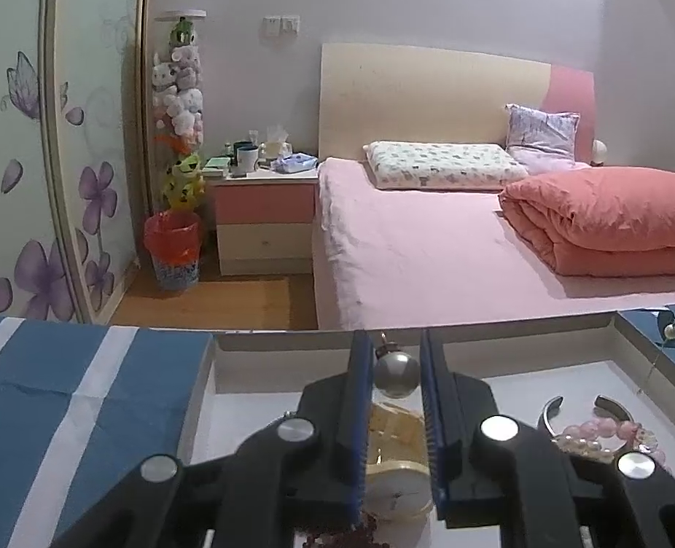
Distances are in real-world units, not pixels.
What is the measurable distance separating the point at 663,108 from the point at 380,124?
177.0 cm

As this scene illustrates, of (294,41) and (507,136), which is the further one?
(507,136)

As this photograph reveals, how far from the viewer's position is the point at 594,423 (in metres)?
0.224

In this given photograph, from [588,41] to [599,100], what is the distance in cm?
34.2

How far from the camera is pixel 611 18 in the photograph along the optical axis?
1.790m

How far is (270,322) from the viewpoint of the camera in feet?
5.428

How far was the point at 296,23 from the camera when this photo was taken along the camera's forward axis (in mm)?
1790

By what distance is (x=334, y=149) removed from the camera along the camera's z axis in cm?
199.1

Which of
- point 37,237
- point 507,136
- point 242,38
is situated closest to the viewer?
point 37,237

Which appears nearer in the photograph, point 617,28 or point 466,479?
point 466,479

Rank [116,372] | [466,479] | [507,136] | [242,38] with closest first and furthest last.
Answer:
[466,479] → [116,372] → [242,38] → [507,136]

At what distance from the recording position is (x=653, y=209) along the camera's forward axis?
0.991 m

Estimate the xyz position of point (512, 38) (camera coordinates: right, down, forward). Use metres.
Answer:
(0.837, -1.152, 1.851)

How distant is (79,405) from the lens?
26.4cm

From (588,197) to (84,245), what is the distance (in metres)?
1.614

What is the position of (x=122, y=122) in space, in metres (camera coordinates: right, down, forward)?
(-0.944, -0.620, 1.696)

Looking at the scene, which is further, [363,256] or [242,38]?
[242,38]

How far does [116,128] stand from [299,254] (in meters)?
0.960

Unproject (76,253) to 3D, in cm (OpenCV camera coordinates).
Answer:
(-88.3, -4.7, 132.7)

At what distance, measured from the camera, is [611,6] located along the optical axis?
1.761 m

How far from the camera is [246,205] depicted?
5.959 feet

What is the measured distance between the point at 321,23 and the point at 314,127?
492mm

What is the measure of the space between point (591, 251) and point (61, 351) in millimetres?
1149
